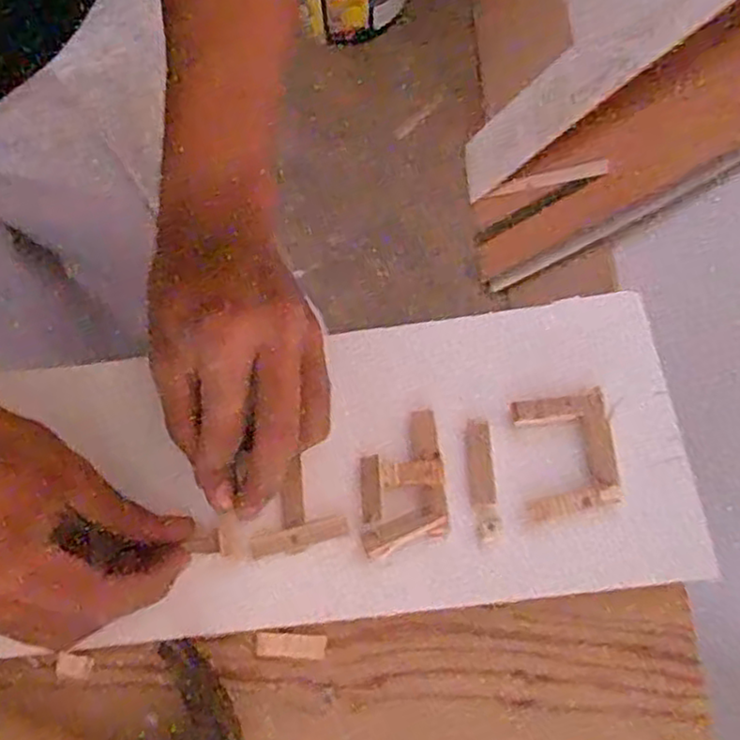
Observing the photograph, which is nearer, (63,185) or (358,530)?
(358,530)

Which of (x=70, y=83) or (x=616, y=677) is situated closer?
(x=616, y=677)

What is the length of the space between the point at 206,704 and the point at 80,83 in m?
0.361

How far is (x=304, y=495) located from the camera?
341 millimetres

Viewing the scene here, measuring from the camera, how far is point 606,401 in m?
0.347

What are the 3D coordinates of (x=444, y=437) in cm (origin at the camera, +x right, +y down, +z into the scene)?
(3.7, 3.4, 34.9)

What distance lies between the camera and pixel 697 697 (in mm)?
313

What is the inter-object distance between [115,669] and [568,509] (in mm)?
230

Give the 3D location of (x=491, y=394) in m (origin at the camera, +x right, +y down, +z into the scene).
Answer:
(0.061, 0.013, 0.354)

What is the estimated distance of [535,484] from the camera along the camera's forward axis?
337 millimetres

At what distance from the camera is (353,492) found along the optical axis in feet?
1.113

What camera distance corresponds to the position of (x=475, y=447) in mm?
346

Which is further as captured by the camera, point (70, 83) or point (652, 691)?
point (70, 83)

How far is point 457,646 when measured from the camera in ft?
1.074

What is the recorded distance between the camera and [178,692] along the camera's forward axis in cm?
31.7

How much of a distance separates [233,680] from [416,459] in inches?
5.47

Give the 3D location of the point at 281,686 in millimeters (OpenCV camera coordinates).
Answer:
(-42, 151, 323)

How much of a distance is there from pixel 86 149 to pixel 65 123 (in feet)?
0.064

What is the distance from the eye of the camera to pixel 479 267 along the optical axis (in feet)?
1.206

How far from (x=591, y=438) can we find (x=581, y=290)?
8.1cm

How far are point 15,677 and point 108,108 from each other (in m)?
0.331
